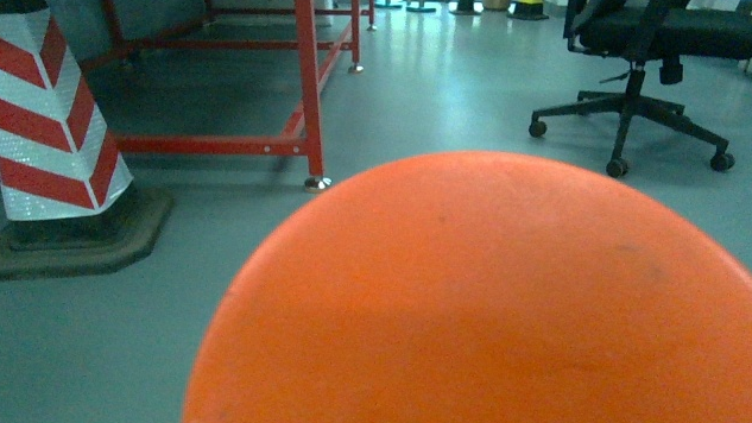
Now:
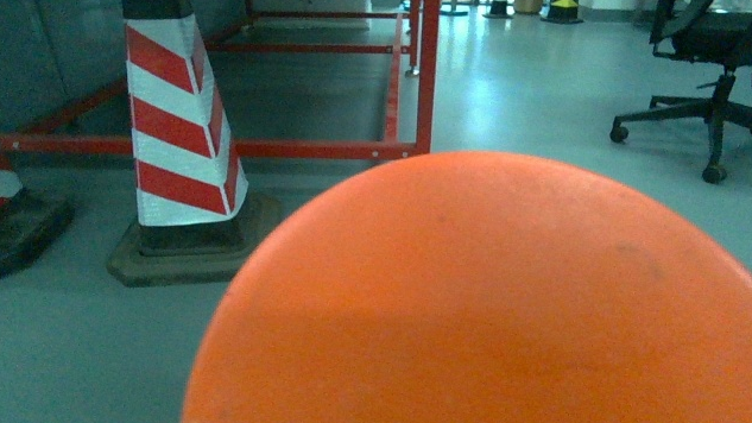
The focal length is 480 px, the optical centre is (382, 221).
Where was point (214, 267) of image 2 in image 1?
[79, 261]
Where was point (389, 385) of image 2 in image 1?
moved
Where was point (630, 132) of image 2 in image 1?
[549, 127]
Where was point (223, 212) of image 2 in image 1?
[91, 206]
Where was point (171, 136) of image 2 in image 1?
[28, 131]
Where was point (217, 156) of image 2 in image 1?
[80, 150]
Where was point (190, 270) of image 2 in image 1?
[55, 263]
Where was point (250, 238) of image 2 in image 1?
[126, 232]
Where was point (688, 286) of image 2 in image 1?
on the gripper
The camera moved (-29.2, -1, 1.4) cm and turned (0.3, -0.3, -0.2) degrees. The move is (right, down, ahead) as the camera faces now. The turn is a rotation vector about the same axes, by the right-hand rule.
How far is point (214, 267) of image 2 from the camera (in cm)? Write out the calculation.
Match in image 1: (79, 261)
Lens distortion: small
Without the rotation = (79, 261) rotated by (-0.3, 0.3, 0.2) degrees = (82, 262)
Shift in x = 82 - 214 = -132 px
Pixels from centre = 82 - 382 = -300 px
Depth = (focal length × move right - pixels from centre × move ahead) / shift = (480 × (-29.2) - (-300) × 1.4) / (-132) = (-14016 - (-420)) / (-132) = -13596 / (-132) = 103.0 cm
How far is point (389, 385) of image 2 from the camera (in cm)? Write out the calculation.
Match in image 1: it moved, so can't triangulate
Depth by eye ≈ 6.6 cm
